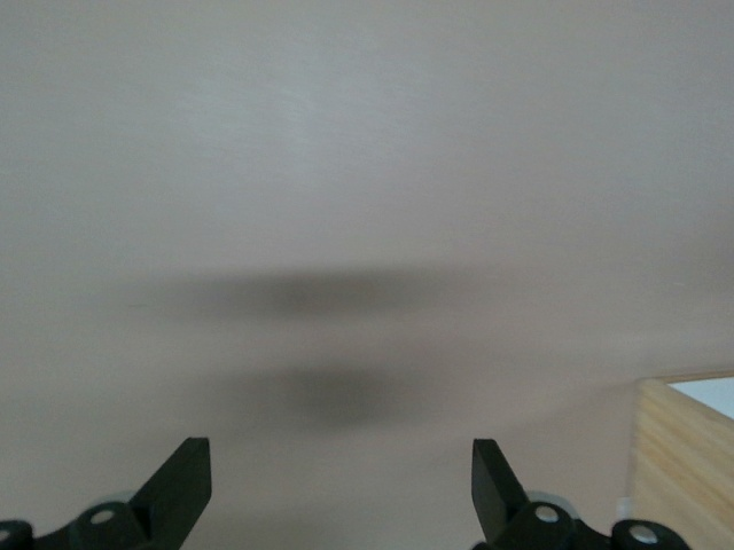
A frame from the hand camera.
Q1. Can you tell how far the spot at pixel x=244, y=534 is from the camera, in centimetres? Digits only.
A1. 31.6

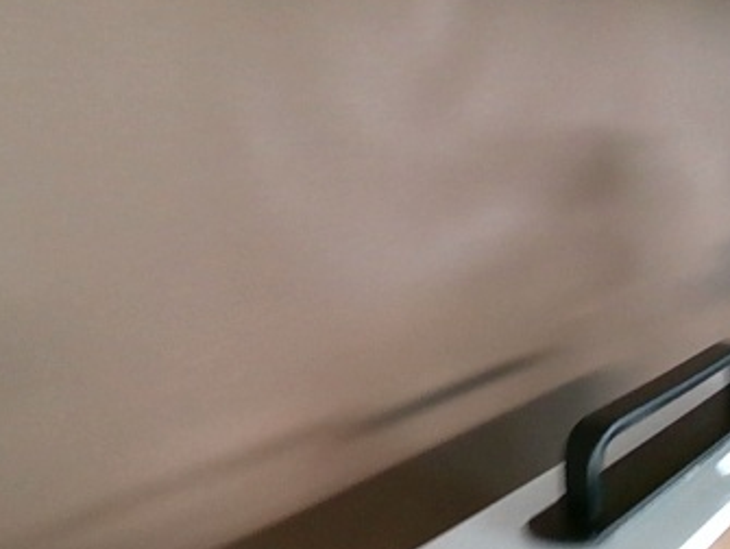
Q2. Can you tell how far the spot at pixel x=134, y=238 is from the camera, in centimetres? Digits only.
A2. 32.7

